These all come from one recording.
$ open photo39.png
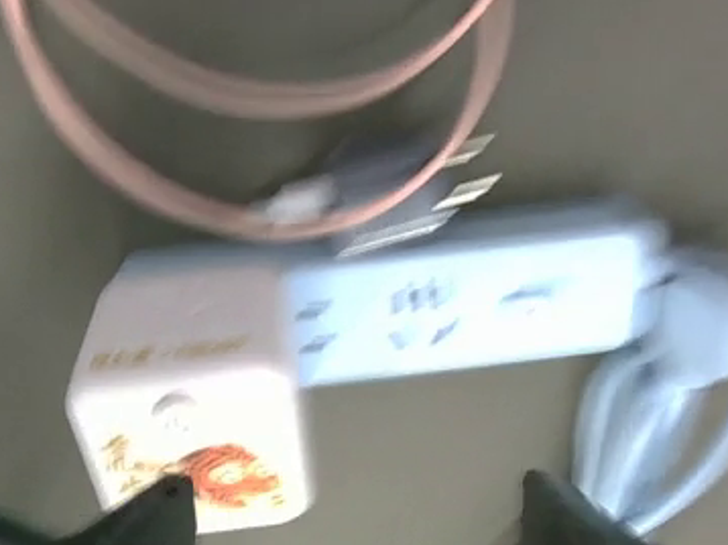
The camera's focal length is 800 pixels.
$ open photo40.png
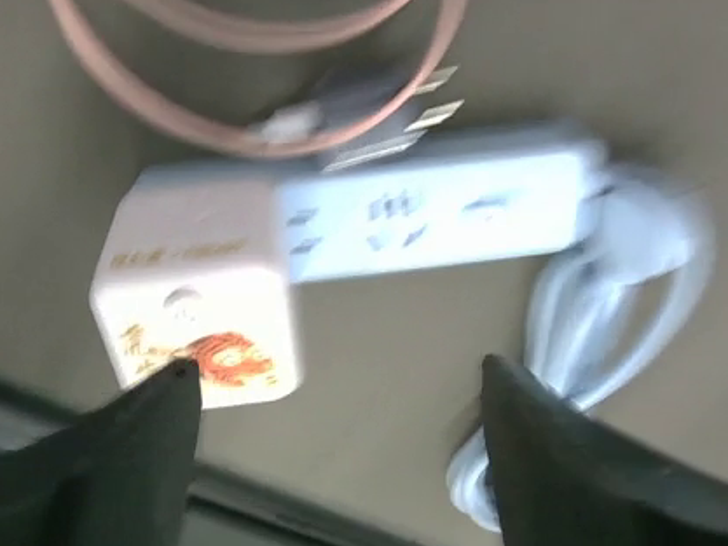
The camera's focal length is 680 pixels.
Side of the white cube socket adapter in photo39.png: left.
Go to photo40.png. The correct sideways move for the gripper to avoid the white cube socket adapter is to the right.
